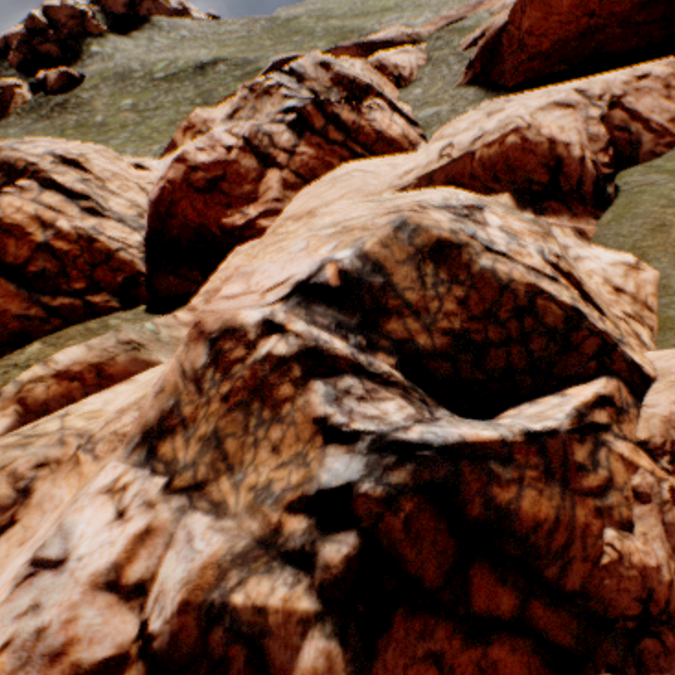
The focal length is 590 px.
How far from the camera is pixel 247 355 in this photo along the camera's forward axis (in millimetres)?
9336

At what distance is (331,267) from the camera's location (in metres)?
10.1

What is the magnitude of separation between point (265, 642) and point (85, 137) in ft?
184

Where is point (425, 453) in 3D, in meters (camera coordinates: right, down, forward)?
(1.19, 1.56, 7.65)

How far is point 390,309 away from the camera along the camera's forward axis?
33.0ft

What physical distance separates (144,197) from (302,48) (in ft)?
114

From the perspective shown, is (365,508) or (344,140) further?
(344,140)

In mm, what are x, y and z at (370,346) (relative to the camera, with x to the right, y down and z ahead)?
(571, 182, 9730)

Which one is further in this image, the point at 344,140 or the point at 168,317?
the point at 344,140

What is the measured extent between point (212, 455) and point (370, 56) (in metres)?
47.0

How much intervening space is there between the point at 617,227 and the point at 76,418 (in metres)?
18.0

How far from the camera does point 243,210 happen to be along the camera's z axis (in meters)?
27.4

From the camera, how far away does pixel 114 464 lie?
387 inches

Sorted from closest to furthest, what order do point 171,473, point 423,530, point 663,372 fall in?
point 423,530 < point 171,473 < point 663,372

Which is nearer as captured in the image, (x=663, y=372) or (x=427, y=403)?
(x=427, y=403)

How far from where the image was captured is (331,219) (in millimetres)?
12933

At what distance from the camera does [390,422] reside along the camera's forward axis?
27.1ft

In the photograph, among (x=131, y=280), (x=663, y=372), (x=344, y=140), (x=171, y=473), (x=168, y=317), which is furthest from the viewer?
(x=344, y=140)

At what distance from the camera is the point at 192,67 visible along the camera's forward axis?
63.4 meters

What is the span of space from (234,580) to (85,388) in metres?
13.9

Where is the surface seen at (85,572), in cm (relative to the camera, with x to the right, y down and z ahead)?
(-328, 311, 775)

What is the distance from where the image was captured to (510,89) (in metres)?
36.2

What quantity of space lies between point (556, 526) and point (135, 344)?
53.6ft
